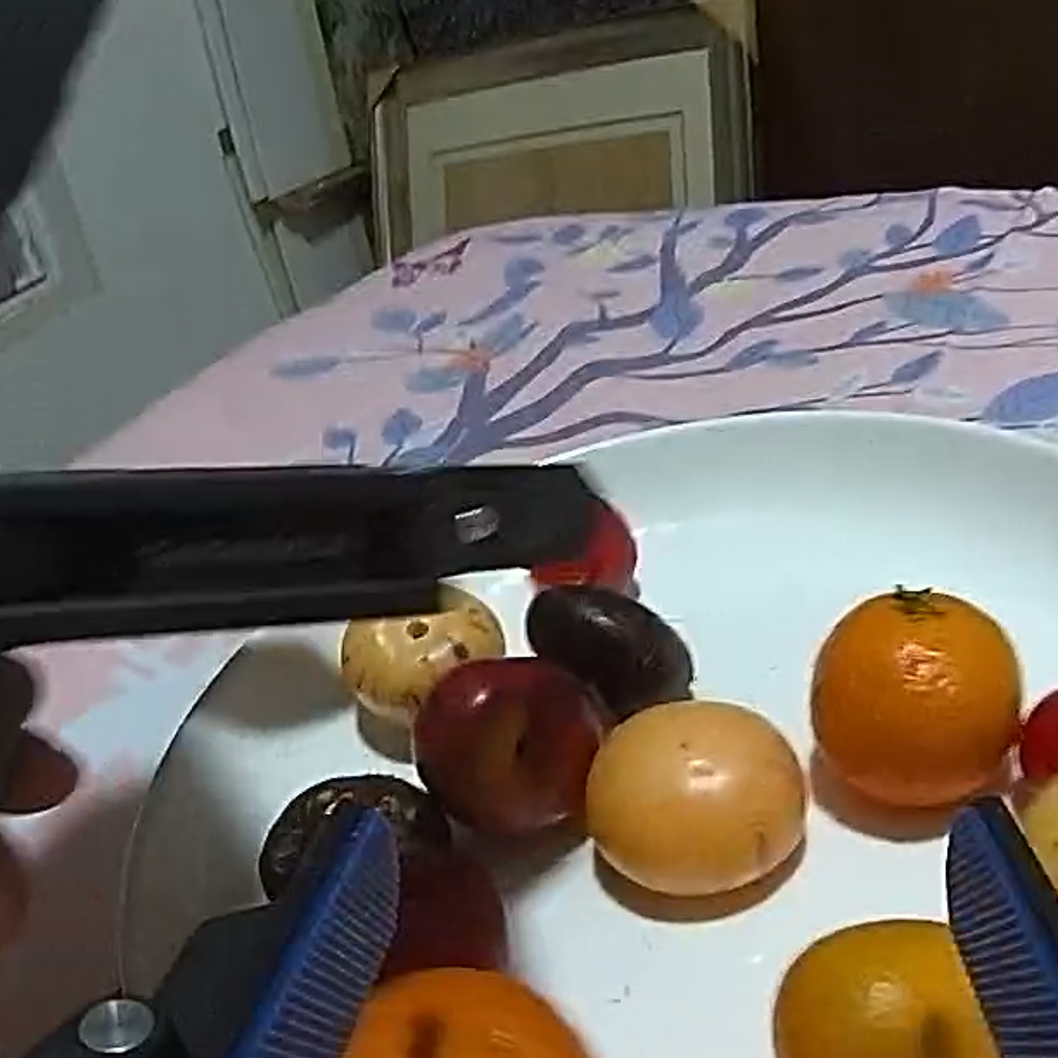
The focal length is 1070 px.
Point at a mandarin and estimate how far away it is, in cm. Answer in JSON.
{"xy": [913, 675], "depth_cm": 20.2}
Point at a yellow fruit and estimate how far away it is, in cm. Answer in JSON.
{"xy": [885, 1048], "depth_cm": 14.4}
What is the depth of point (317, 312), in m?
0.639
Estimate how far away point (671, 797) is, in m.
0.200
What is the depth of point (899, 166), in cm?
127.1
